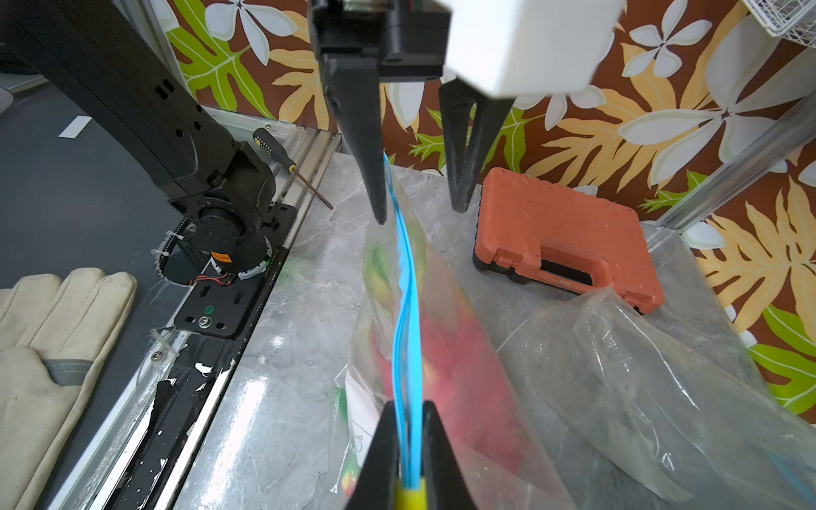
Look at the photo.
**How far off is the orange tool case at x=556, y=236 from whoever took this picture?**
43.1 centimetres.

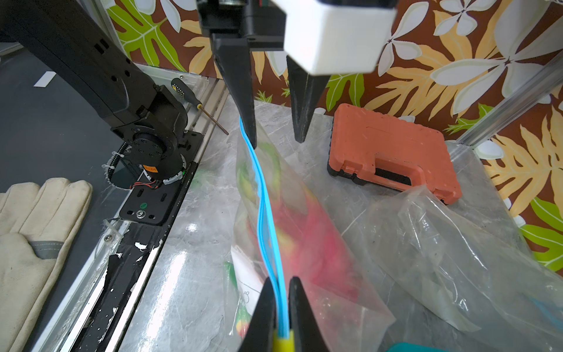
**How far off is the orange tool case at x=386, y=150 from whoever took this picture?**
42.4 centimetres.

